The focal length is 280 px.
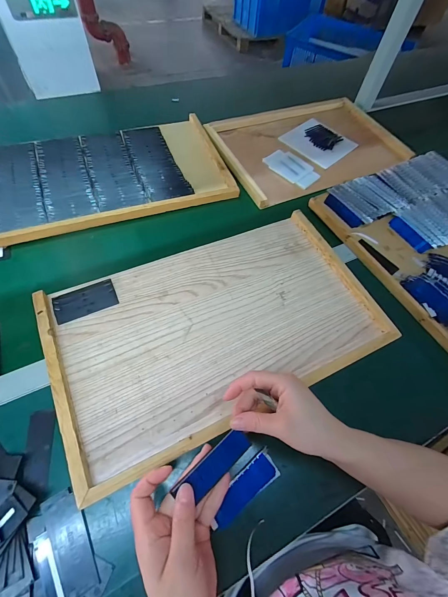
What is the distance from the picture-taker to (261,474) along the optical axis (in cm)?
34.0

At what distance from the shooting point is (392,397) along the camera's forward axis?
1.377 ft

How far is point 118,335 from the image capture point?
1.381 feet

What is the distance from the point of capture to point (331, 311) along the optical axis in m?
0.472

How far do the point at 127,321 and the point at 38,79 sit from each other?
214.4 cm

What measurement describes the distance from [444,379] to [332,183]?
443 millimetres

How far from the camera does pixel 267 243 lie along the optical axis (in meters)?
0.536

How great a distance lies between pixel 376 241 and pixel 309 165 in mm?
253

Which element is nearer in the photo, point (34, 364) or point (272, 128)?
point (34, 364)

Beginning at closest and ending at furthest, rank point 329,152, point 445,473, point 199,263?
1. point 445,473
2. point 199,263
3. point 329,152

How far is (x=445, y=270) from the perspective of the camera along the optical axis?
0.509 meters

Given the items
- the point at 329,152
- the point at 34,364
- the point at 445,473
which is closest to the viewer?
the point at 445,473

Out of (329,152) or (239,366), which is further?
(329,152)

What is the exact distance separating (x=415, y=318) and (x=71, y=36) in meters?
2.311

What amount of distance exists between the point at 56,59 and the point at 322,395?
92.68 inches

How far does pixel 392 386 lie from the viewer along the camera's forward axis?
427mm

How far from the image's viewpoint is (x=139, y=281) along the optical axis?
1.540 ft

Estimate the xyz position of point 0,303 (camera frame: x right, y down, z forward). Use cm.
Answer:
(-35.9, 0.8, 44.4)

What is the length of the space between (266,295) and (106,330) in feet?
0.870

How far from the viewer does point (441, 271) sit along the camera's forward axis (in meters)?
0.513

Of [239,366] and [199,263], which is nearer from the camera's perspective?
[239,366]

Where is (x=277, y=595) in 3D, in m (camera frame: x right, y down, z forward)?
(0.059, 0.322, 0.300)

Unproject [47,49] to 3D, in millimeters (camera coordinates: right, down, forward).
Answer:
(-1047, -1474, 1639)
